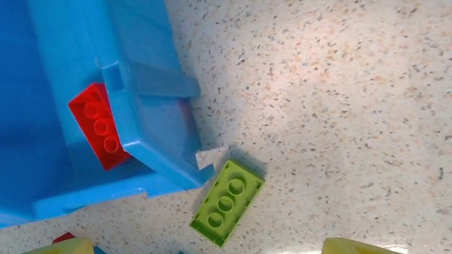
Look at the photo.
Q: Which gripper side, left or right, should face away from the red lego at (89, 107) for a sideways push, as the camera sees it?
A) right B) left
A: A
Q: A box must be placed so both the green lego at (236, 186) and the red lego at (89, 107) are to its left in the image. Which one should it sit just beside, the red lego at (89, 107) or the green lego at (236, 186)?
A) the red lego B) the green lego
A: B
